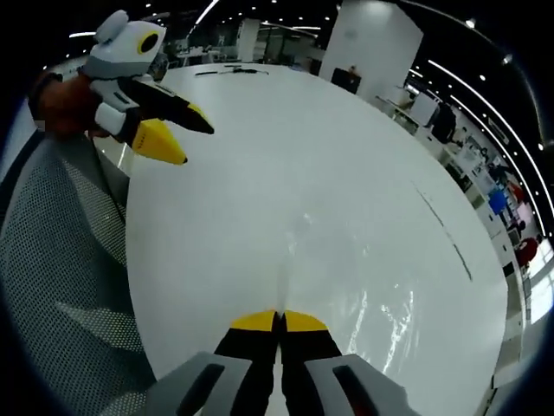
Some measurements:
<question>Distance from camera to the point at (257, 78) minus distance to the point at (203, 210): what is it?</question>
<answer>479 mm.</answer>
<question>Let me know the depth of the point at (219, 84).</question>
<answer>538 mm.</answer>
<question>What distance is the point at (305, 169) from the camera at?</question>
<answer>287 mm.</answer>
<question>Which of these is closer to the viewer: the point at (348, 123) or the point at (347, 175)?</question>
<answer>The point at (347, 175).</answer>
